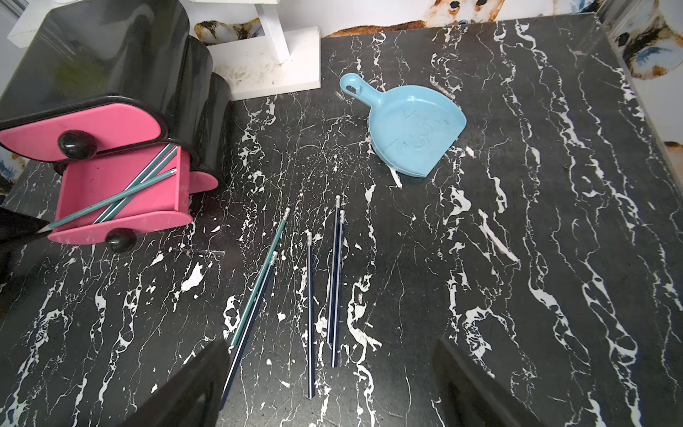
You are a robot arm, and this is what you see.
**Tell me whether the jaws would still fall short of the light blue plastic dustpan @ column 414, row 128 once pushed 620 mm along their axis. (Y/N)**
N.

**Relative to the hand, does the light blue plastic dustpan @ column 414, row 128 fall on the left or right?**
I'd say right.

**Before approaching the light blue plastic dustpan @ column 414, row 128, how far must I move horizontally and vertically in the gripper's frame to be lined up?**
The gripper should go 130 mm right and 34 mm up.

